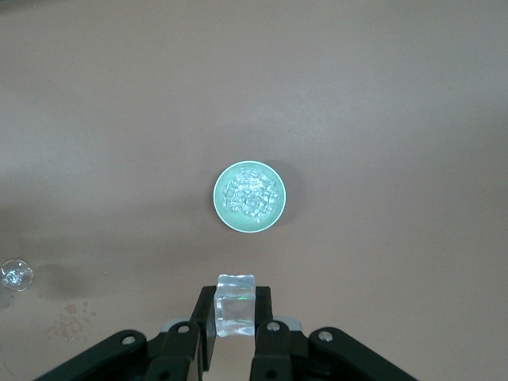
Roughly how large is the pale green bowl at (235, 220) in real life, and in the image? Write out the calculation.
True span ≈ 13.4 cm
Opposite edges: (213, 196), (285, 196)
Apparent span = 285 − 213 = 72 px
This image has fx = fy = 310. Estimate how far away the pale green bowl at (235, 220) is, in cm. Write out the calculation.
Distance = focal length × true span ÷ apparent span = 310 × 13.4 ÷ 72 = 57.7 cm
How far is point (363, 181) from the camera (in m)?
0.61
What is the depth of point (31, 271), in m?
0.65
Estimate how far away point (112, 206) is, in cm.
62.7
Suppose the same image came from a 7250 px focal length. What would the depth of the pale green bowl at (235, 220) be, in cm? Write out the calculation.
Distance = focal length × true span ÷ apparent span = 7250 × 13.4 ÷ 72 = 1349.3 cm
